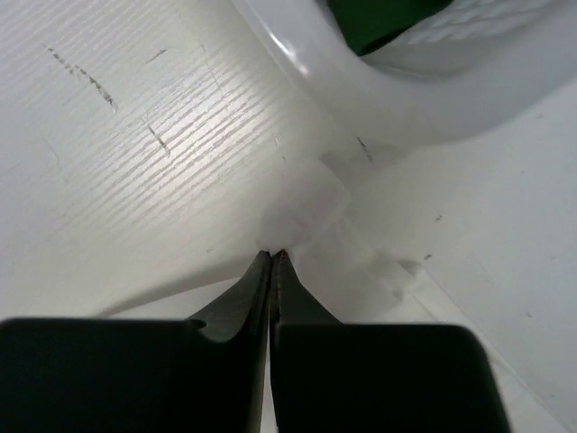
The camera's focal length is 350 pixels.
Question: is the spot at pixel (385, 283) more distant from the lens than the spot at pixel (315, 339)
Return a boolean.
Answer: True

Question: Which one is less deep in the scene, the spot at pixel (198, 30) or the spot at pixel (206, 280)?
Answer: spot at pixel (198, 30)

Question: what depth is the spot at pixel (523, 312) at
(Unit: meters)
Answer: 0.204

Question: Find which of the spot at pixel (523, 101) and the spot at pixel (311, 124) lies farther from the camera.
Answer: spot at pixel (311, 124)

